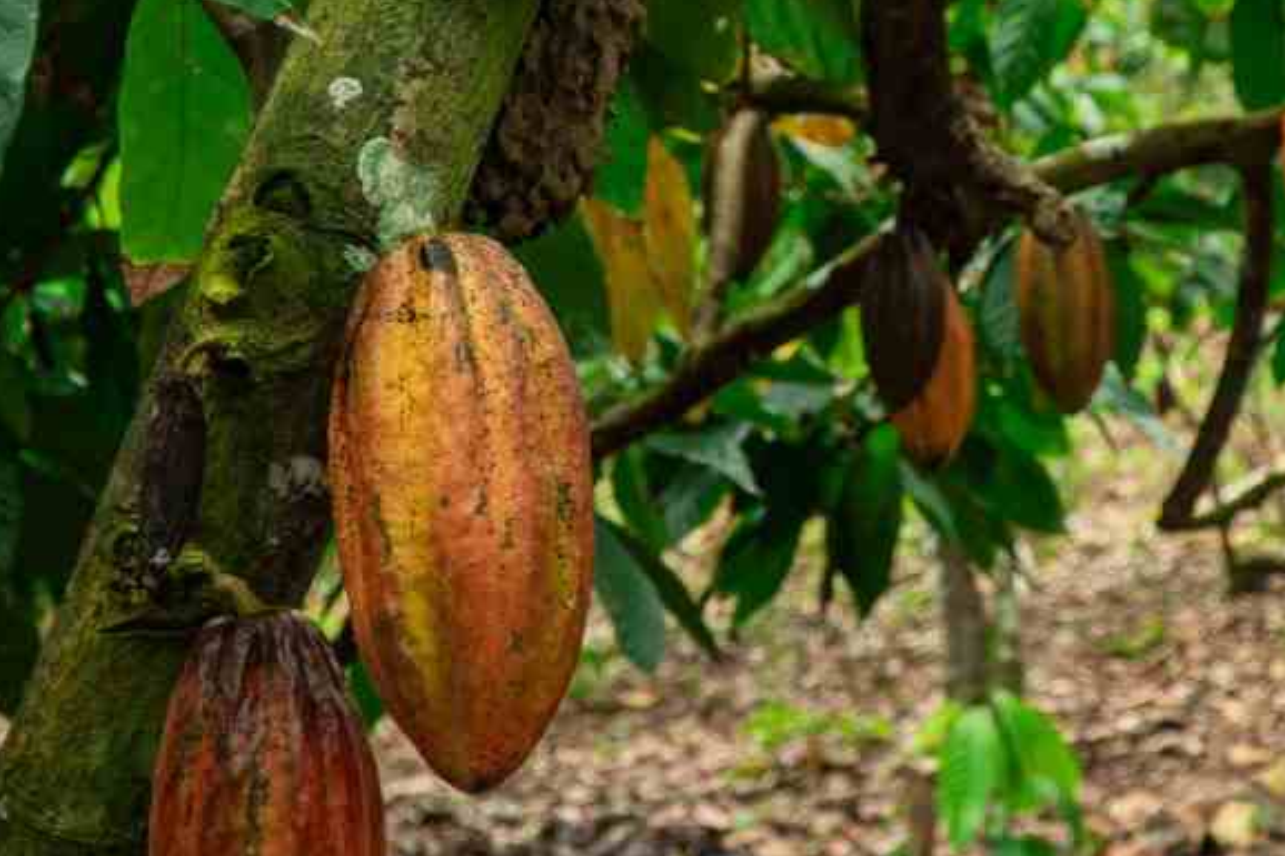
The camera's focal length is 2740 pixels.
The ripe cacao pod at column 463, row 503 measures 8.3 centimeters across.
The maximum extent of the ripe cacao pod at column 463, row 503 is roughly 18.2 centimeters.
